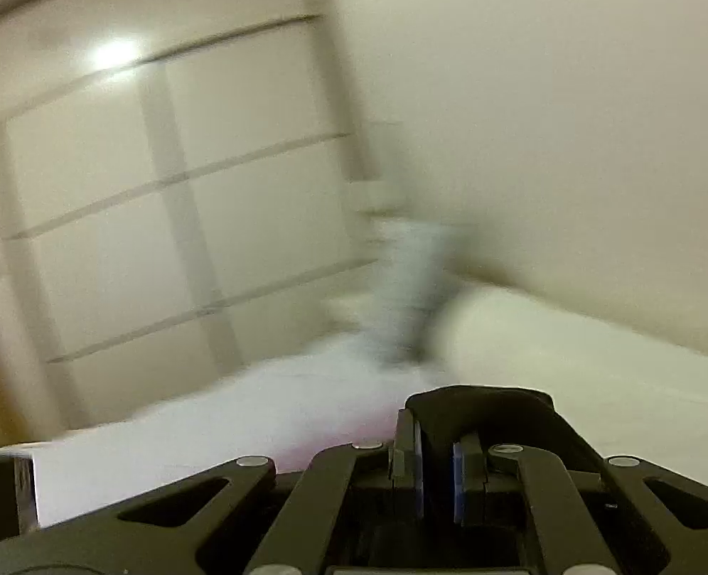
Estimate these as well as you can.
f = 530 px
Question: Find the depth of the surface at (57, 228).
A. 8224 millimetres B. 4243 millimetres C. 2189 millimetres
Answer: C

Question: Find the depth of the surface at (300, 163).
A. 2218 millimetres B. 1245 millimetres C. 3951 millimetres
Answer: A

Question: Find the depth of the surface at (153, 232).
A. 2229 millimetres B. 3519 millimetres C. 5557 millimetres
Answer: A

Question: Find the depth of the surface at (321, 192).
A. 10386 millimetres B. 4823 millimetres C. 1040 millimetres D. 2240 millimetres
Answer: D

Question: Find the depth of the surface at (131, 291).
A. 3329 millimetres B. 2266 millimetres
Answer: B

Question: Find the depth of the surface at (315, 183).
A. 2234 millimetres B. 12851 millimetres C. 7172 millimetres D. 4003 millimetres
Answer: A

